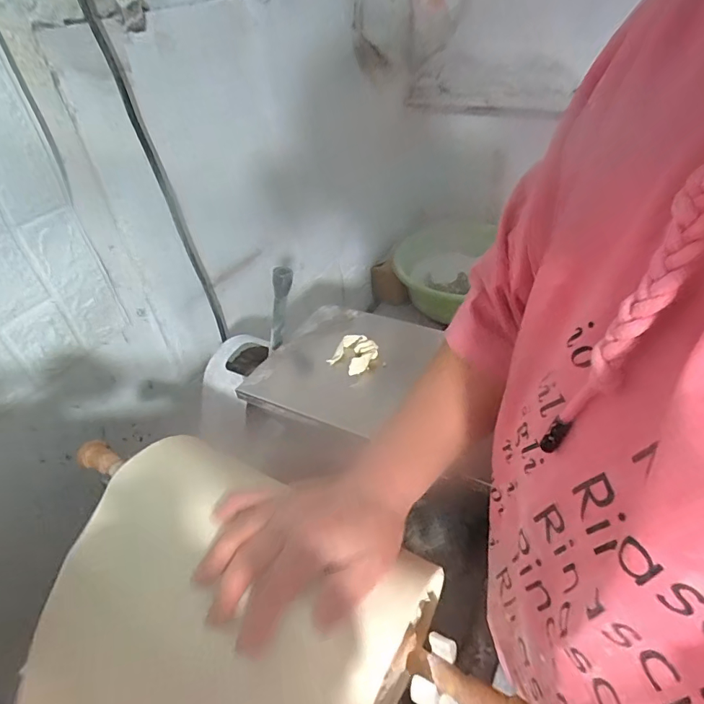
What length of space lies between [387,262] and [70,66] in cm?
111.6

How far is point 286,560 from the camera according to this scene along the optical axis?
310mm

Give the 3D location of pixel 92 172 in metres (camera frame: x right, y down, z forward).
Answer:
(-0.348, -0.241, 0.626)

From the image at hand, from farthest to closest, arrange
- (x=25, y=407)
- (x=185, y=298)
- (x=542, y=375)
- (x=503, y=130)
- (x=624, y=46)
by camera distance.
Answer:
(x=503, y=130) → (x=185, y=298) → (x=25, y=407) → (x=542, y=375) → (x=624, y=46)

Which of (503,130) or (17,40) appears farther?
(503,130)

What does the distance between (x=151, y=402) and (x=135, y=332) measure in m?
0.146

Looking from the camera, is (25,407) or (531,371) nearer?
(531,371)

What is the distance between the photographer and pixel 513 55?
4.258ft

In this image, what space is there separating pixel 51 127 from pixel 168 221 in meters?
0.221

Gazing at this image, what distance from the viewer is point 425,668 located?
0.326m

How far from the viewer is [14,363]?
605mm

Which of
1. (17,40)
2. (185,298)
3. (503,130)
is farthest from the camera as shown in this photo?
(503,130)

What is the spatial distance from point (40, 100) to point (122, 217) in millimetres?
176

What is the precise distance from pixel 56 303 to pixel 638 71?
0.688 m

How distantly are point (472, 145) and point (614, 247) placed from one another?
62.19 inches

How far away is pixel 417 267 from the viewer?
164.5 centimetres

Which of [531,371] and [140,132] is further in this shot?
[140,132]

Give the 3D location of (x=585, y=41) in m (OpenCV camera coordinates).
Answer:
(0.677, -0.901, 1.353)

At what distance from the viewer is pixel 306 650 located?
12.17 inches

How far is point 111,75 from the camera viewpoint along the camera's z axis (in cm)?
62.4

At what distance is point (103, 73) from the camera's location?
623 mm

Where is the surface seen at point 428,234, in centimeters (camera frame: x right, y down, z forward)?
(27.2, -42.1, 166.6)

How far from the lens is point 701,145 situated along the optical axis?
171mm
